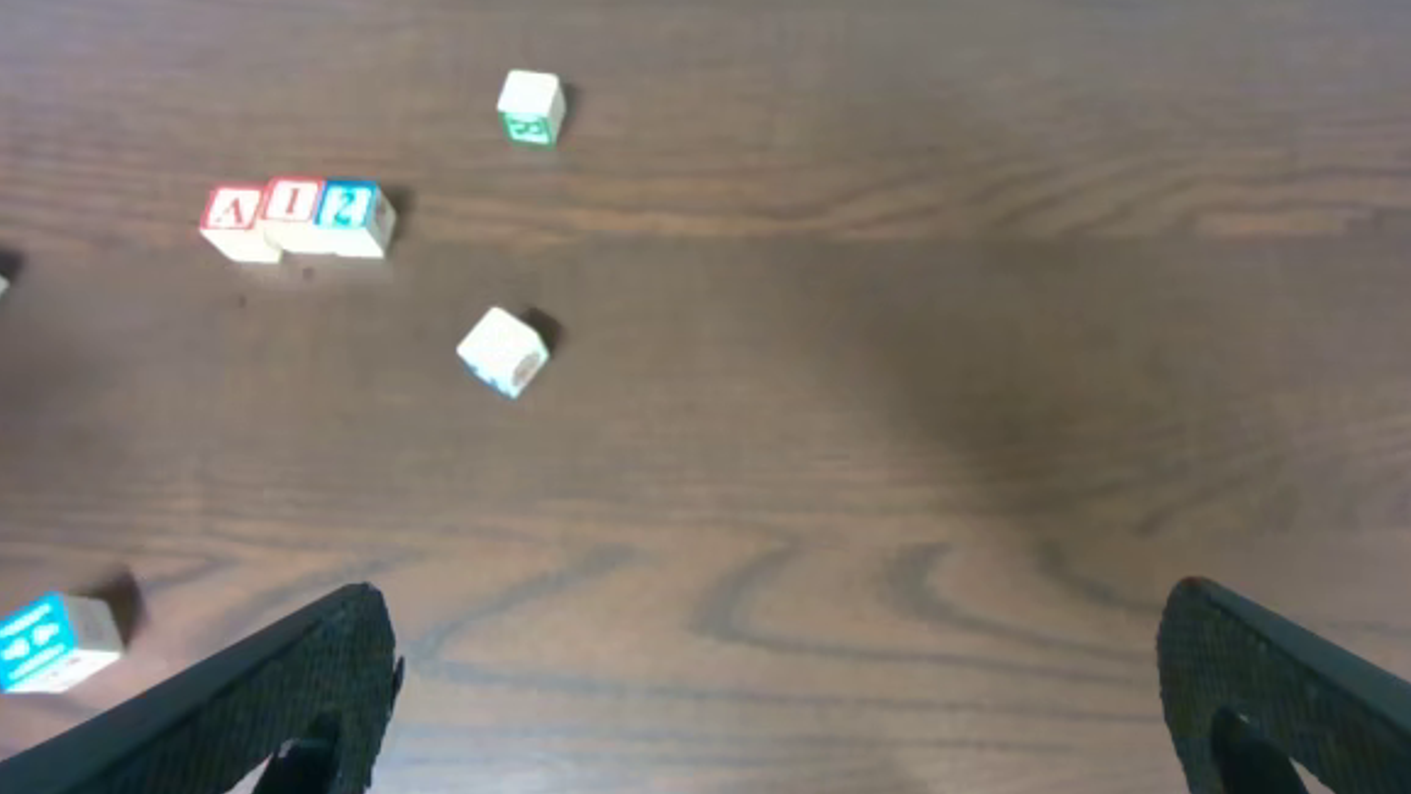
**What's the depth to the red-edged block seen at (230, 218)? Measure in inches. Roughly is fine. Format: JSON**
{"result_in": 17}

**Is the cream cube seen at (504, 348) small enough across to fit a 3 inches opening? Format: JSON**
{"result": true}

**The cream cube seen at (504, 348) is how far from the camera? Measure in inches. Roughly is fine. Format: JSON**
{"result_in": 16}

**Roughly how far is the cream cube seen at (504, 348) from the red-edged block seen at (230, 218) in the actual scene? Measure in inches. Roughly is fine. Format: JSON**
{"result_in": 7}

